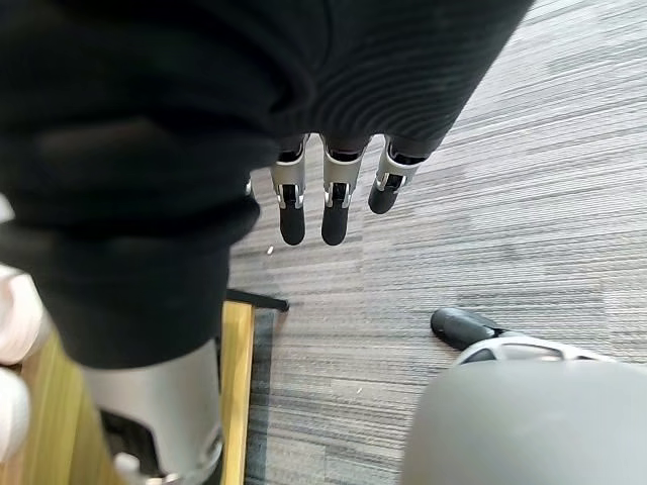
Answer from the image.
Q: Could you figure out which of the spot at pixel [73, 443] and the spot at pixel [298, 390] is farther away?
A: spot at pixel [298, 390]
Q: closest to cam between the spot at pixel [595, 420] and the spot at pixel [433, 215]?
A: spot at pixel [595, 420]
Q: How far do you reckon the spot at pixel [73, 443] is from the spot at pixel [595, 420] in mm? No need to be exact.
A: 465
